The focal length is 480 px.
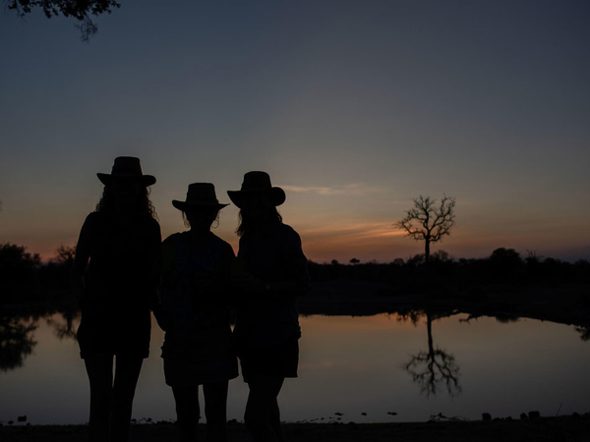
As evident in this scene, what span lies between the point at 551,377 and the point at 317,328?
28.5 feet

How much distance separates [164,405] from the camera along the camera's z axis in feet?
25.2

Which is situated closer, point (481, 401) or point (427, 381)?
point (481, 401)

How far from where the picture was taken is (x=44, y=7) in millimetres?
5968

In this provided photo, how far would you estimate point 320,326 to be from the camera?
1732 cm

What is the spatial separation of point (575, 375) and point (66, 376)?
10.2 metres

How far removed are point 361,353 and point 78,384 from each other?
639cm

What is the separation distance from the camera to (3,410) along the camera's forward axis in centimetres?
758

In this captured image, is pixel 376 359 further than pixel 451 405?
Yes

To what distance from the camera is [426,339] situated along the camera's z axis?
546 inches

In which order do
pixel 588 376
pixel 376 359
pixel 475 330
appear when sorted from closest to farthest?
pixel 588 376 < pixel 376 359 < pixel 475 330

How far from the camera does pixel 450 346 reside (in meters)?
12.6

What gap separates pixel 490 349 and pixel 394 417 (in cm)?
626

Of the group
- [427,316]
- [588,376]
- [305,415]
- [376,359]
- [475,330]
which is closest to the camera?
[305,415]

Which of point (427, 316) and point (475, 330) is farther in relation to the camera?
point (427, 316)

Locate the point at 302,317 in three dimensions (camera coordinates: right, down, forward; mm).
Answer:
(322, 4222, 20782)

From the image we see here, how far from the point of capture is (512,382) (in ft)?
28.8

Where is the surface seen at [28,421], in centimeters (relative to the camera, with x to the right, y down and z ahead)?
(-388, 292, 692)

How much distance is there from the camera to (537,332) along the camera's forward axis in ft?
47.5

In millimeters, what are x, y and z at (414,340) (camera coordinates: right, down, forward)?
(3426, 3429, 13701)

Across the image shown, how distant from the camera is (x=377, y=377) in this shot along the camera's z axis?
9256mm

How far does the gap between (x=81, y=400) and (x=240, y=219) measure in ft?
22.7

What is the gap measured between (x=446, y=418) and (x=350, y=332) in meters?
9.17
